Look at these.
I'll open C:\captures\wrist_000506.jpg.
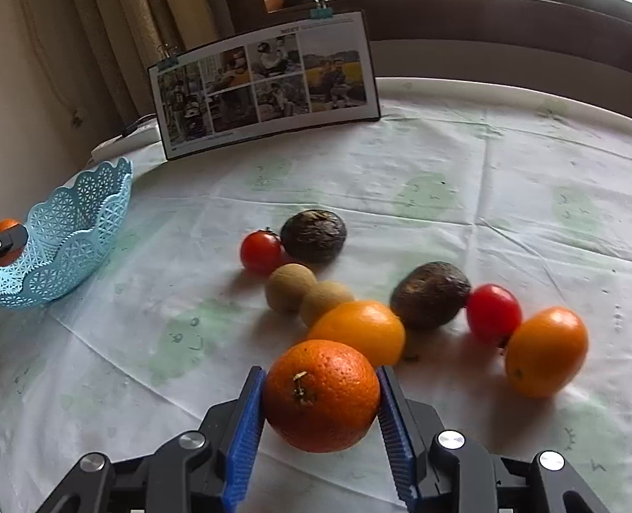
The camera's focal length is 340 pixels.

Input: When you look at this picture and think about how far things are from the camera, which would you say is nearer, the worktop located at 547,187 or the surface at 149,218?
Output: worktop located at 547,187
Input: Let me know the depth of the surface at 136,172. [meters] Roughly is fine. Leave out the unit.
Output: 0.45
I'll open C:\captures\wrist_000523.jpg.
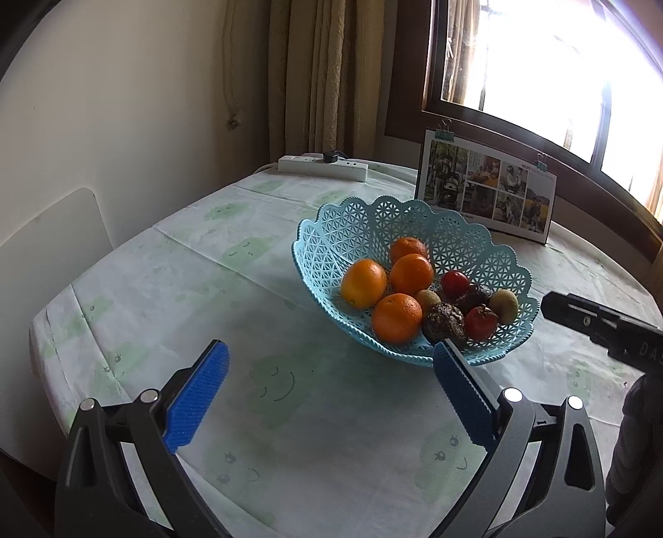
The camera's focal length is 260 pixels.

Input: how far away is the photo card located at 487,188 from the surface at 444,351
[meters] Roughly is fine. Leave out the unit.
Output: 0.38
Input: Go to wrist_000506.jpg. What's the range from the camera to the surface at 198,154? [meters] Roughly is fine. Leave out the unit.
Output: 0.42
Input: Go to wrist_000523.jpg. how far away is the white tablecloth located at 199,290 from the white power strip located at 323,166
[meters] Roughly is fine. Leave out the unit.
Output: 0.36
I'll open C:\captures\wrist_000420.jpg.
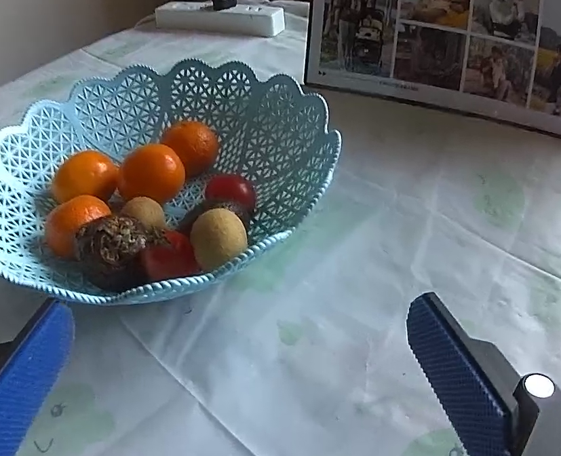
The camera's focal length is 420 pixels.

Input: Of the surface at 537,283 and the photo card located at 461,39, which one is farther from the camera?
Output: photo card located at 461,39
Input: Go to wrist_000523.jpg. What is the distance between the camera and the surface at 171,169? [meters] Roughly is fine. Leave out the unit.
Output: 0.55
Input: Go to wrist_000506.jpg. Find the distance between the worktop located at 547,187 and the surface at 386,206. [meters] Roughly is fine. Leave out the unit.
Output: 0.14
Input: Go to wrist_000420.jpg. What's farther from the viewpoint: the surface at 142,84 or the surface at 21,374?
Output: surface at 142,84
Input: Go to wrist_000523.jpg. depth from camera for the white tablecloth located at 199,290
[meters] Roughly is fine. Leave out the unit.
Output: 0.22
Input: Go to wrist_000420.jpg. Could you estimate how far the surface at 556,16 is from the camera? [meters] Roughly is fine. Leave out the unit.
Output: 0.27
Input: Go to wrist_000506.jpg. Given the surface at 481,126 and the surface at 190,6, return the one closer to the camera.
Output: surface at 481,126
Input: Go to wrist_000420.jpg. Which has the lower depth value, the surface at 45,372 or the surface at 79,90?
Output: surface at 45,372
